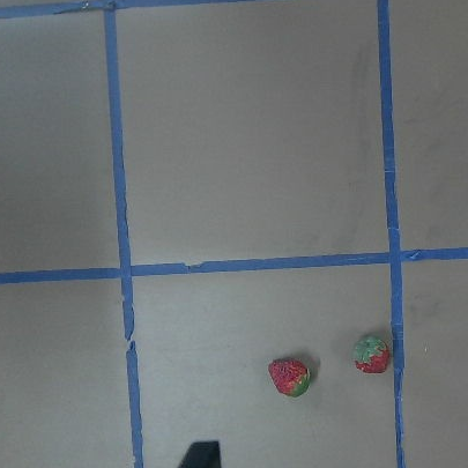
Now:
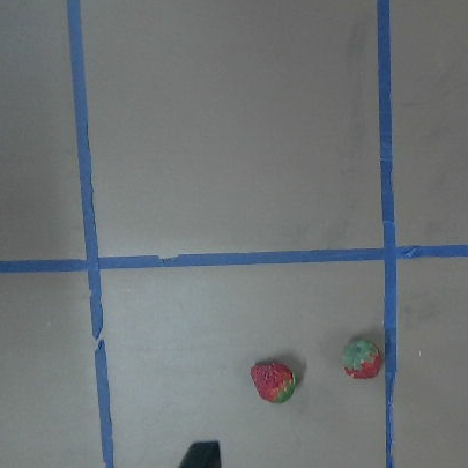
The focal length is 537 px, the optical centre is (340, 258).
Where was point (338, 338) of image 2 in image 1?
[349, 336]
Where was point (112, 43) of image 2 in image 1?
[144, 74]
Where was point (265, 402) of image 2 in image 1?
[282, 397]
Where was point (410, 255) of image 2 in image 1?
[414, 258]
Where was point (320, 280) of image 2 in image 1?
[332, 282]
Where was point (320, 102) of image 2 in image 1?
[329, 121]
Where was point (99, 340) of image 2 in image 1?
[131, 341]
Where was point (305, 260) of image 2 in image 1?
[318, 264]
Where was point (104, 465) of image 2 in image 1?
[134, 459]
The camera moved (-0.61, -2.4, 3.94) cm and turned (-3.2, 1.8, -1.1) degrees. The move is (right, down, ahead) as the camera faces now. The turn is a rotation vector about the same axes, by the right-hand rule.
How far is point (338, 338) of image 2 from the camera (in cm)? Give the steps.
In image 1: (349, 336)
Lens distortion: small
Without the rotation = (349, 336) rotated by (3.2, -1.8, 1.1) degrees = (331, 306)
Shift in y = 306 - 338 = -32 px
Pixels from centre = 306 - 258 = 48 px
Depth = (focal length × move down - pixels from centre × move ahead) / shift = (537 × (-2.4) - 48 × 3.94) / (-32) = (-1288.8 - 189.12) / (-32) = -1477.92 / (-32) = 46.2 cm
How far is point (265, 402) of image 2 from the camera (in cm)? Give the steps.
In image 1: (282, 397)
Lens distortion: small
Without the rotation = (282, 397) rotated by (3.2, -1.8, 1.1) degrees = (263, 365)
Shift in y = 365 - 402 = -37 px
Pixels from centre = 365 - 258 = 107 px
Depth = (focal length × move down - pixels from centre × move ahead) / shift = (537 × (-2.4) - 107 × 3.94) / (-37) = (-1288.8 - 421.58) / (-37) = -1710.38 / (-37) = 46.2 cm
